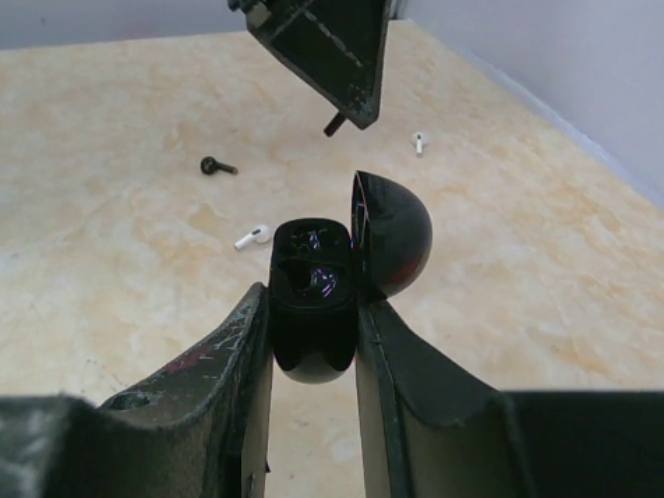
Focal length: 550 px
The loose black bud at 219,166 nearer to the lens than the case at 310,288? Return a boolean. False
The lid at 391,233 nearer to the lens than the point at 84,16? Return a boolean. True
The point at 350,87 nearer to the lens than the point at 240,214? Return a boolean. True
The point at 461,130 nearer to the lens than the point at 109,253? Return a boolean. False
The point at 131,176 nearer to the lens than the point at 523,133? Return a boolean. True
how far between the loose black bud at 219,166 and the case at 310,288 39.0 centimetres
